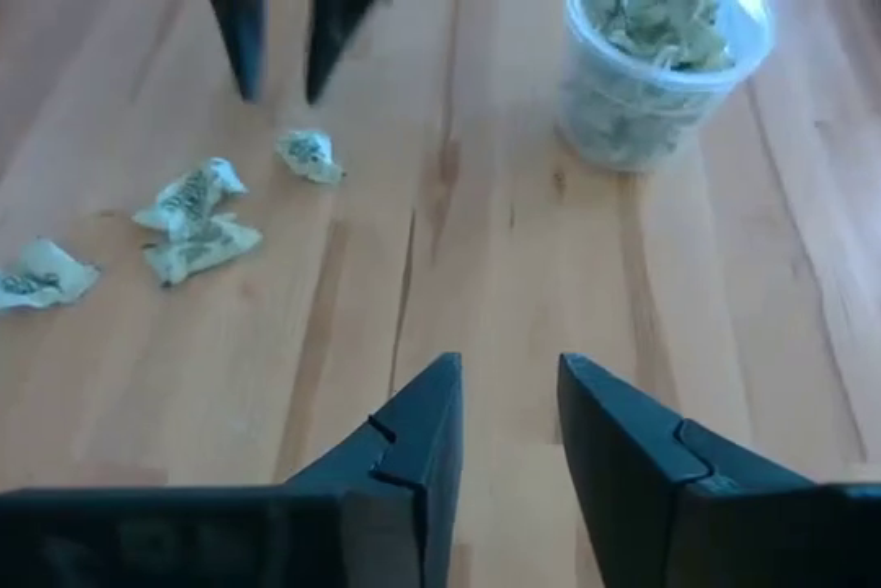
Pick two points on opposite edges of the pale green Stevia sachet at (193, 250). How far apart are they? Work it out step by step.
Physical span ≈ 4.9 cm
Endpoints: (153, 268), (248, 227)
Span in the image = √((248 − 153)² + (268 − 227)²) = 103 px
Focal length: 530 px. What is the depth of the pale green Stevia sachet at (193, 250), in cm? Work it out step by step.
Distance from the camera = focal length × physical span / span in the image = 530 × 4.9 / 103 = 25.2 cm
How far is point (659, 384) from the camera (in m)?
0.260
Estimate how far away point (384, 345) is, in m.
0.257
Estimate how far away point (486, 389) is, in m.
0.251
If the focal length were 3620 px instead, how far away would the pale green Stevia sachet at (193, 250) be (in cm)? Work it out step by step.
Distance from the camera = focal length × physical span / span in the image = 3620 × 4.9 / 103 = 172.2 cm
